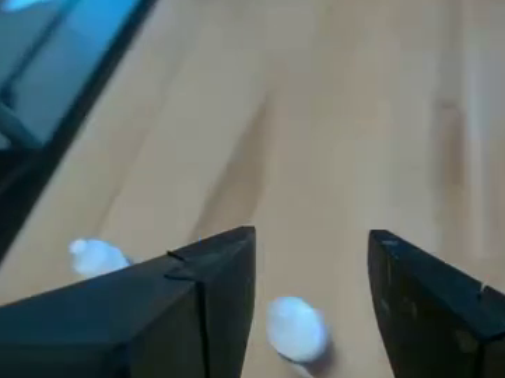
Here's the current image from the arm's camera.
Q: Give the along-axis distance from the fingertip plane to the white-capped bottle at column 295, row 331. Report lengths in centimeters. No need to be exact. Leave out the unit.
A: 2
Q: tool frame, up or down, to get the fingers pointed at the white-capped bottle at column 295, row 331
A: down
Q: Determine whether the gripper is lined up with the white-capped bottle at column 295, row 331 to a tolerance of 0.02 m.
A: No
